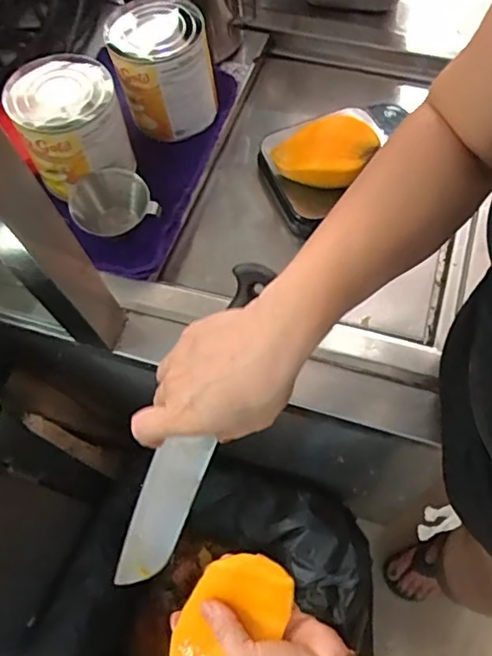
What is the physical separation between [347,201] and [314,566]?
1.812 feet

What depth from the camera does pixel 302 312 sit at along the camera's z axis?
0.318 m

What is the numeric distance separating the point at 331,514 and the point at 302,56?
0.607m

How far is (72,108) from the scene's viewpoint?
53.2 cm

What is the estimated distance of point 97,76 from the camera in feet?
1.796

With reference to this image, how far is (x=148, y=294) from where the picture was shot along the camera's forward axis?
1.821ft

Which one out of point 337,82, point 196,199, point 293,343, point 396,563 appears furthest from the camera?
point 396,563

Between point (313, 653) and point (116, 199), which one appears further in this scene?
point (116, 199)

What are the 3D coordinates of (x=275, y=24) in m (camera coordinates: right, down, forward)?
(0.040, -0.398, 0.718)

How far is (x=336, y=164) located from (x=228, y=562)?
0.372 metres

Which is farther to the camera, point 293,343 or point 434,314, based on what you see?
point 434,314

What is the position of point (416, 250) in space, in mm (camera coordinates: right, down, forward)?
(112, -51, 360)

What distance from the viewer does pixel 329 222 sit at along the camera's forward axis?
13.44 inches

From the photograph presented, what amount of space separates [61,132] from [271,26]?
0.357 metres

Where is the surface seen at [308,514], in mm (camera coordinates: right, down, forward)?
(84, 245, 749)

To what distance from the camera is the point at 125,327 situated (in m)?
0.552

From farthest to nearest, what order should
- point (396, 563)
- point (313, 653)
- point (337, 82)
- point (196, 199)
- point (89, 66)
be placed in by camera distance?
point (396, 563) → point (337, 82) → point (196, 199) → point (89, 66) → point (313, 653)

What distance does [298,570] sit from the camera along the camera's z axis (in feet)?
2.460

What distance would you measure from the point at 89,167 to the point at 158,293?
0.140 metres

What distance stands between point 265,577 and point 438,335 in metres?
0.276

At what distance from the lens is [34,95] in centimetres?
52.5

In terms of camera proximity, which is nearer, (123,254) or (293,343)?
(293,343)

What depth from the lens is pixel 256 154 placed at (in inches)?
25.91
